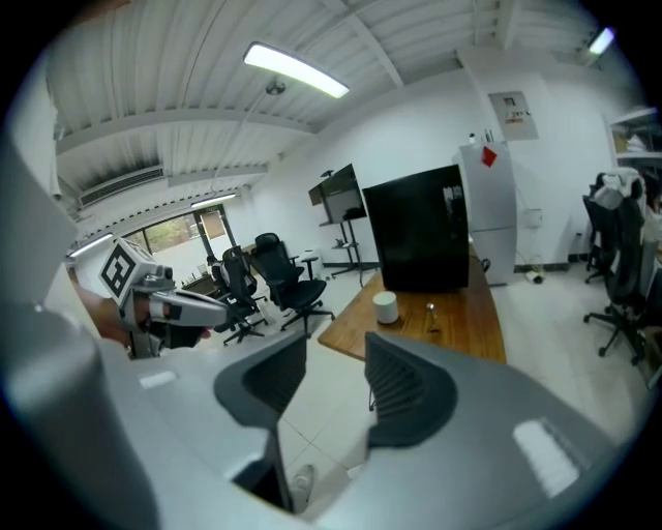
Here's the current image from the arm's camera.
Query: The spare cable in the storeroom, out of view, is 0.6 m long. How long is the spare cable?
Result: The spare cable is 0.6 m long.
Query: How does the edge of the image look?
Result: The edges are dark and curved, as with a fisheye lens.
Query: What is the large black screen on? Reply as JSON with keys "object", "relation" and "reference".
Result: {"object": "large black screen", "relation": "on", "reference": "wooden table"}
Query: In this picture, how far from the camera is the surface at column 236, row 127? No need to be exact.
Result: 6 feet.
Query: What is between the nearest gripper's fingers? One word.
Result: Nothing
